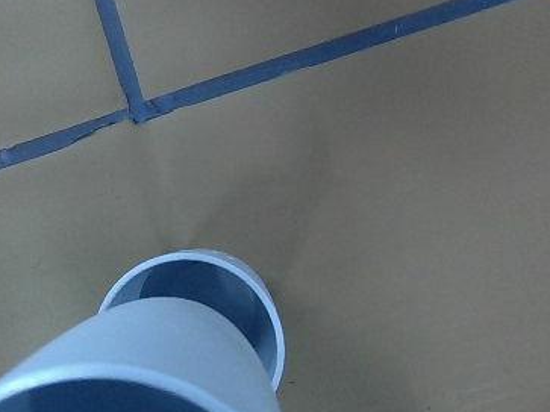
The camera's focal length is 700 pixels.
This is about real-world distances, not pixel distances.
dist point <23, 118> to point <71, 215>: 6 cm
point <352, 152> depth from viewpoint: 38 cm
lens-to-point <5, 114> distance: 38 cm
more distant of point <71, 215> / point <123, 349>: Point <71, 215>
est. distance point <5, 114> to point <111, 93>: 6 cm
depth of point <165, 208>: 38 cm
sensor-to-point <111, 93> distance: 38 cm
